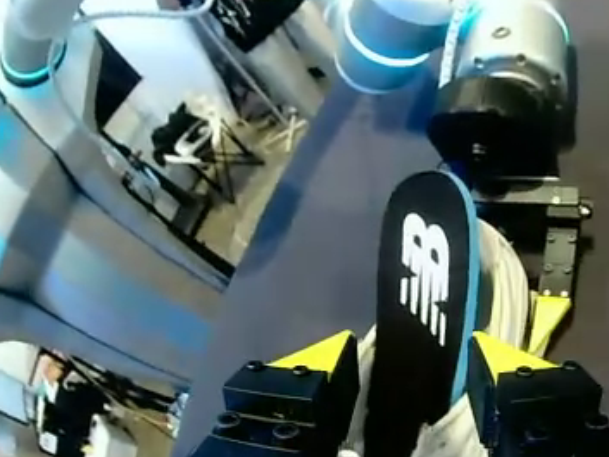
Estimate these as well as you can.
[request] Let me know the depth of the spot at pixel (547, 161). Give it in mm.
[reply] 201
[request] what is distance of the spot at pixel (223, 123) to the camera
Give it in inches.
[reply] 87.7
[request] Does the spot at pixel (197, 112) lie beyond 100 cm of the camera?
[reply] yes
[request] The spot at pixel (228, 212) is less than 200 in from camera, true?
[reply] yes
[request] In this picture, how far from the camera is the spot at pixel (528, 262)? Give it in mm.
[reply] 232
